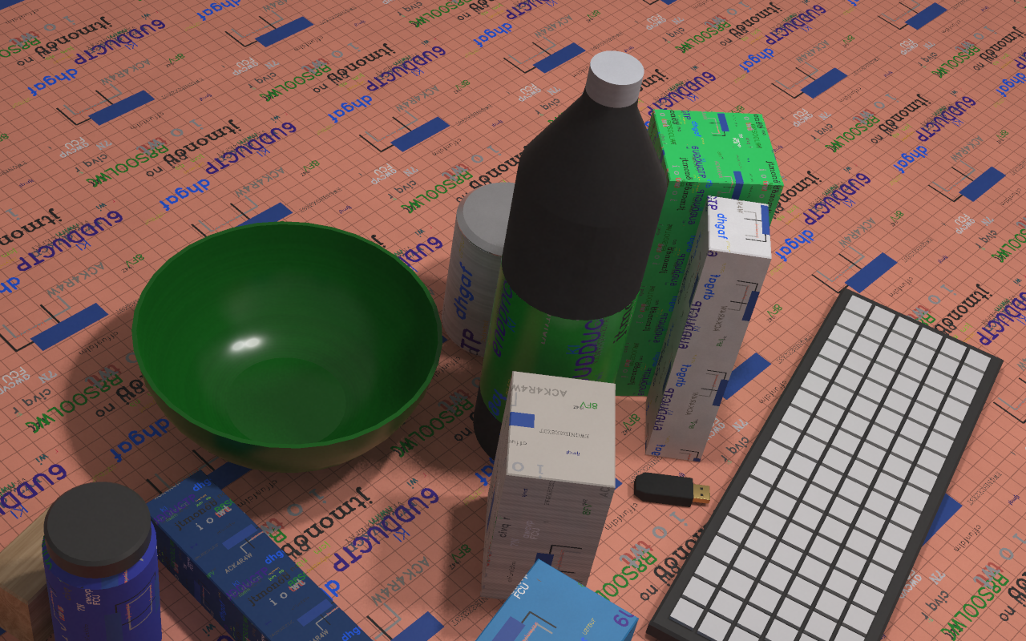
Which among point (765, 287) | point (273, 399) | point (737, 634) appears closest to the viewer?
point (737, 634)

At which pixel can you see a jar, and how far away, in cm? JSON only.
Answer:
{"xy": [102, 565], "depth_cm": 81.9}

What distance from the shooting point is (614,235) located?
89.2 centimetres

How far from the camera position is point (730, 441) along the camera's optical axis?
1.097 metres

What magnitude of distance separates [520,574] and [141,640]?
22.9cm

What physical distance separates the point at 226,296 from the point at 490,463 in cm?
21.6

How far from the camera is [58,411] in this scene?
40.83 inches

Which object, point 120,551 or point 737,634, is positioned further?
point 737,634

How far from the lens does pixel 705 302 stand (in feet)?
3.173

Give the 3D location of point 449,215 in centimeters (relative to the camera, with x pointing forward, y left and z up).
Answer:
(121.7, 4.9, 8.2)

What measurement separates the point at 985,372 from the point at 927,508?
147 mm

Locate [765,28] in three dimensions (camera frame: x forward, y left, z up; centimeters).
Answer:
(144.5, -23.3, 26.9)

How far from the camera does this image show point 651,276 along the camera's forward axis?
1.023 meters

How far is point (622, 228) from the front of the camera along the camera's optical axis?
89.0 centimetres

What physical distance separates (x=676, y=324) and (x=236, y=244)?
304mm

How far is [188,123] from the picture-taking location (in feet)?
4.099

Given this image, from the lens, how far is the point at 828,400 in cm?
111.3

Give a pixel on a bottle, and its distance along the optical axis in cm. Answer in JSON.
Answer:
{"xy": [574, 243], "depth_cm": 89.6}

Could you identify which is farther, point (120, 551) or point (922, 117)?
point (922, 117)
